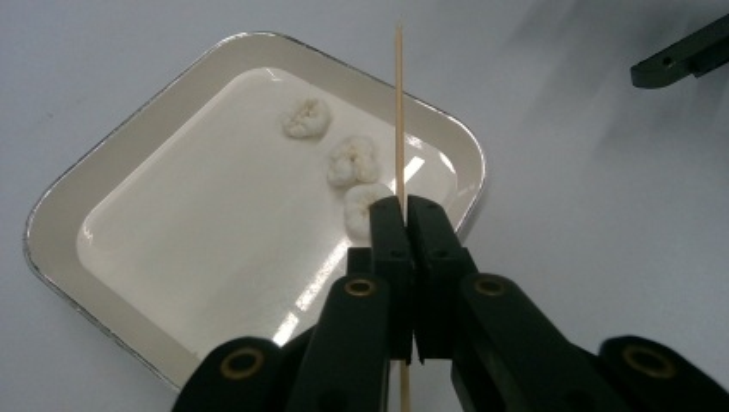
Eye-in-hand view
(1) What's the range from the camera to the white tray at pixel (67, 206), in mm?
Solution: 156 mm.
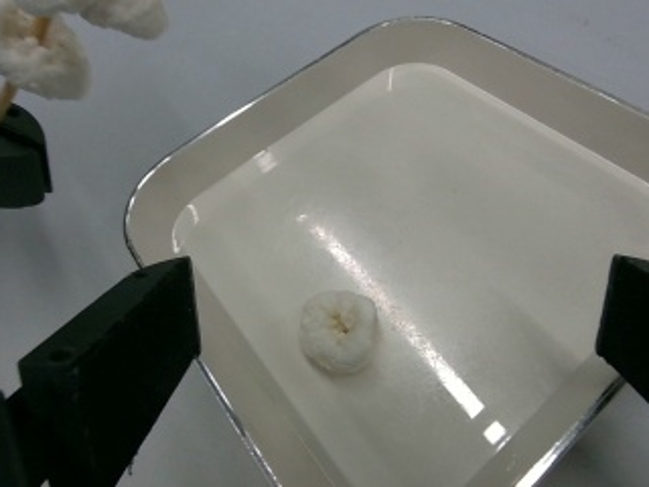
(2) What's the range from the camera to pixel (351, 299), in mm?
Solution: 126 mm.
